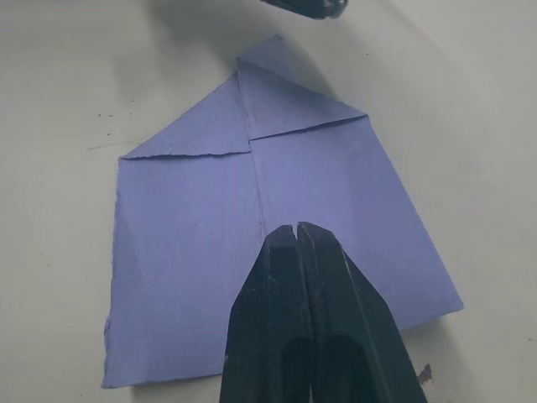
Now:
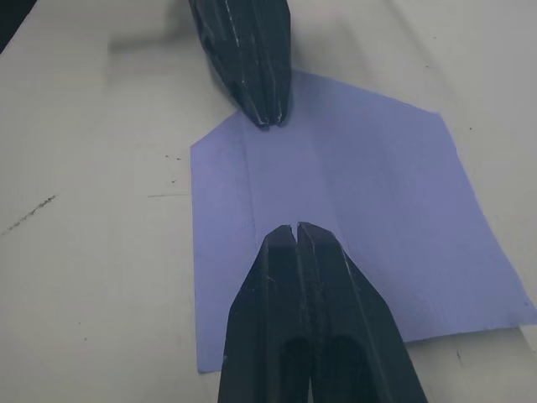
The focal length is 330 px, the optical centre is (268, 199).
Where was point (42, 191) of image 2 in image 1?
out of view
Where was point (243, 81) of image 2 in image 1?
moved
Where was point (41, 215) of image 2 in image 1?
out of view
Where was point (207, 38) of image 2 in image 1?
moved
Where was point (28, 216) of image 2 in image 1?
out of view
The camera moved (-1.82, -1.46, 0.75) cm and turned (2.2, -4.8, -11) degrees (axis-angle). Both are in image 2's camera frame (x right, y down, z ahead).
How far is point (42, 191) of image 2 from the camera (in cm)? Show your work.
In image 1: out of view, so can't triangulate
Depth by eye: about 11.5 cm
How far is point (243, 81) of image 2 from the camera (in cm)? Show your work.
In image 1: it moved, so can't triangulate
Depth by eye: about 11.7 cm
